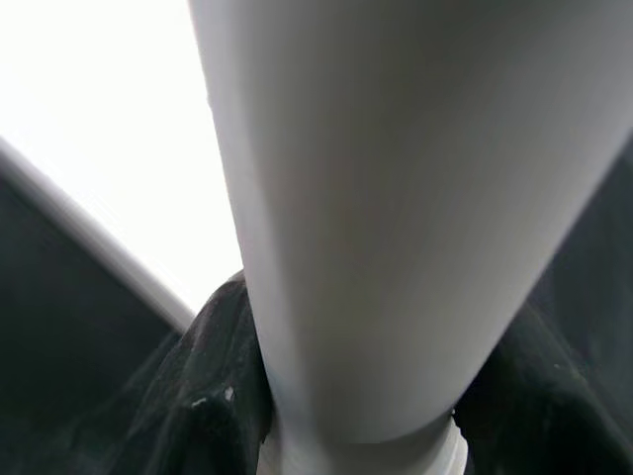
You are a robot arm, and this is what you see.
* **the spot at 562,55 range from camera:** 43 mm
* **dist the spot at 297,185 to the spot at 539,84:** 31 mm
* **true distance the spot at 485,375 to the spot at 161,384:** 50 mm
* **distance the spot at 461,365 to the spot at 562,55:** 42 mm
